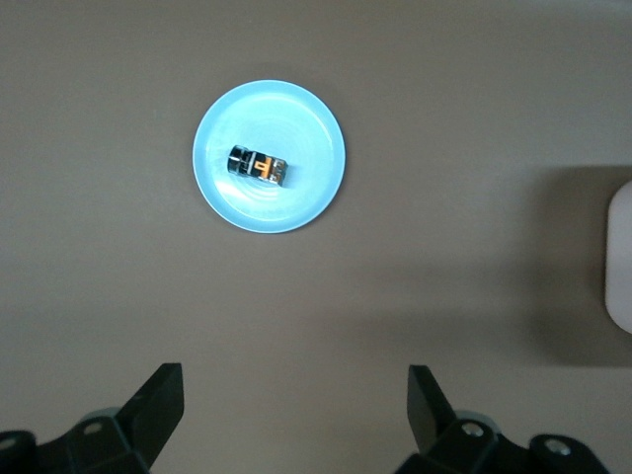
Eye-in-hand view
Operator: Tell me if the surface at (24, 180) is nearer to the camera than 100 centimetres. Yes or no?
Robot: Yes
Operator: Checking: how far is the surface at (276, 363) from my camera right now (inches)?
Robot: Somewhere near 19.4 inches.
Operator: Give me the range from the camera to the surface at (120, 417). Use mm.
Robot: It's 115 millimetres away.
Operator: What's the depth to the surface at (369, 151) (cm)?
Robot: Somewhere near 48.2 centimetres.
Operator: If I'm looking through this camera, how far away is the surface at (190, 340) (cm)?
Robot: Maybe 49.3 centimetres.
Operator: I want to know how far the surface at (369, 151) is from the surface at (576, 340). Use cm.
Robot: 36.0 centimetres or so.
